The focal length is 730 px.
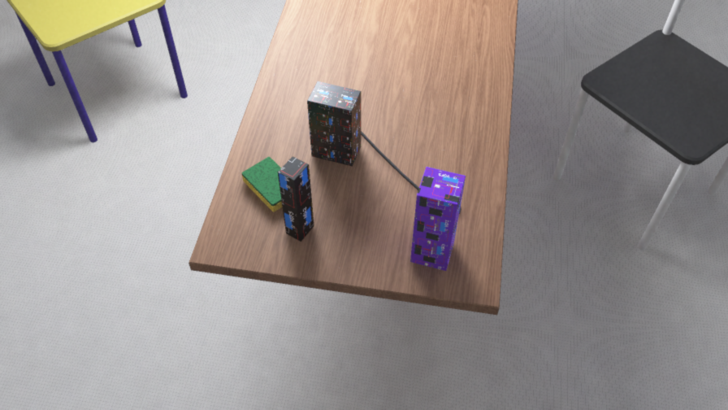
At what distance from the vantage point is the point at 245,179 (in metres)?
1.535

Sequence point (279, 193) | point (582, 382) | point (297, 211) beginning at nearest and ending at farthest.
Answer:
point (297, 211), point (279, 193), point (582, 382)

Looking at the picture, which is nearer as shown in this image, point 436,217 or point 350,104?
point 436,217

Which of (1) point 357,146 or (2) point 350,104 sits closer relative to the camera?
(2) point 350,104

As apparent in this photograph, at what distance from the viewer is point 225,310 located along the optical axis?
89.85 inches

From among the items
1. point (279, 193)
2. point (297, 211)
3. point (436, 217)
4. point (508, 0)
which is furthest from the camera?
point (508, 0)

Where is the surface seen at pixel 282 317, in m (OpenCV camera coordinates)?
(-0.252, 0.348, 2.267)

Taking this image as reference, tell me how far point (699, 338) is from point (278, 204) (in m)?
1.459

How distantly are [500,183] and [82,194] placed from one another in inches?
63.88

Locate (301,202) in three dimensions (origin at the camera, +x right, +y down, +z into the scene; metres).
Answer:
(-0.118, -0.005, 1.376)

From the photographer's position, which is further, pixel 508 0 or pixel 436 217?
pixel 508 0

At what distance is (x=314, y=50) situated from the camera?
1.811 m

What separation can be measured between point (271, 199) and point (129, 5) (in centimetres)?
132.7

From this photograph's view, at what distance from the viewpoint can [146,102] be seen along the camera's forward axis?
2842 millimetres

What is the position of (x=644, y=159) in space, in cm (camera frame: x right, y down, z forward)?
(102.3, -16.7, 267.2)

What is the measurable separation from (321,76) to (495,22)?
485 mm

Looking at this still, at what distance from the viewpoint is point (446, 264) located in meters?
1.402

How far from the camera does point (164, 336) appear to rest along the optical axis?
2.227 m

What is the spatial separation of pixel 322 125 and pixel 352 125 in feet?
0.222

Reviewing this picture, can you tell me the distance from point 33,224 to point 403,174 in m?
1.520

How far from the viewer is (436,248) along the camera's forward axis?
137.1cm

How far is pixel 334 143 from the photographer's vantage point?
154.1 centimetres

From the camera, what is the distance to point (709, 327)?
225.2cm
